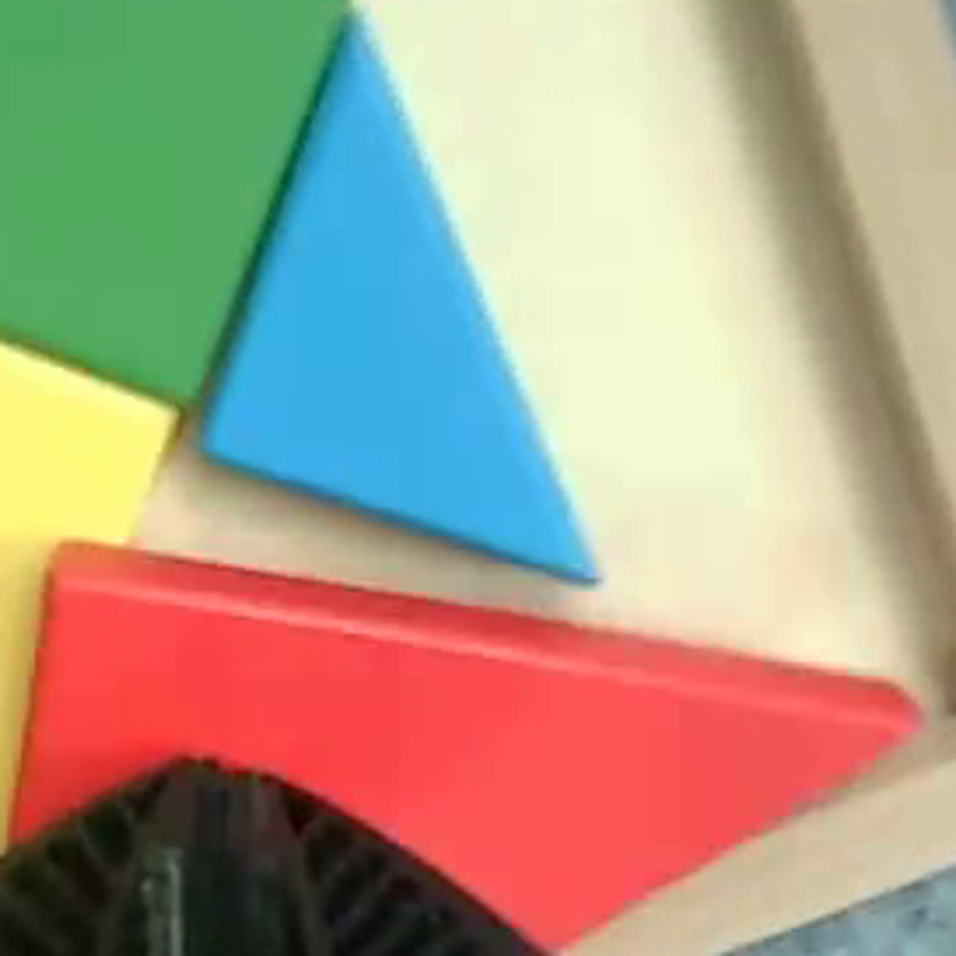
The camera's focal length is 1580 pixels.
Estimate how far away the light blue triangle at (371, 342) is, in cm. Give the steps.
True size: about 2.2 cm
Opposite edges: (205, 414), (482, 296)
Size in pixels = sqrt((482 - 205)^2 + (414 - 296)^2) = 301 px
Distance from the camera = focal length * true size / size in pixels = 1580 * 2.2 / 301 = 11.5 cm
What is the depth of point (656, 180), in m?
0.117
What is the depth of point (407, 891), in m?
0.106
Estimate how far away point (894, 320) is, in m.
0.114
